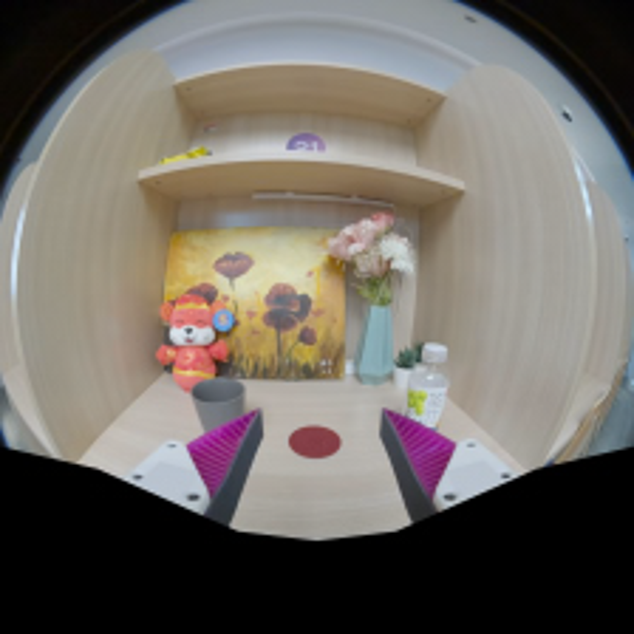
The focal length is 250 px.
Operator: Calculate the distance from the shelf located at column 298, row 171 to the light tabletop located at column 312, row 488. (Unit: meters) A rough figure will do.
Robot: I get 0.58 m.
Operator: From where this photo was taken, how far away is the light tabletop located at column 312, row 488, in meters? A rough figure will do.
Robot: The depth is 0.28 m.
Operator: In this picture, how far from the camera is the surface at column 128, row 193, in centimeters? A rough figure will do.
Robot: Its depth is about 36 cm.
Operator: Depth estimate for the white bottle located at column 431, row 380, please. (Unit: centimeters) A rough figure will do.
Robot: About 33 cm.
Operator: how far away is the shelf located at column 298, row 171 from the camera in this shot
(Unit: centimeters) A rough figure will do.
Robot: It's 47 cm away.
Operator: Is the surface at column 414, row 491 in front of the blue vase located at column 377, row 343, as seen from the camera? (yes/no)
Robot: yes
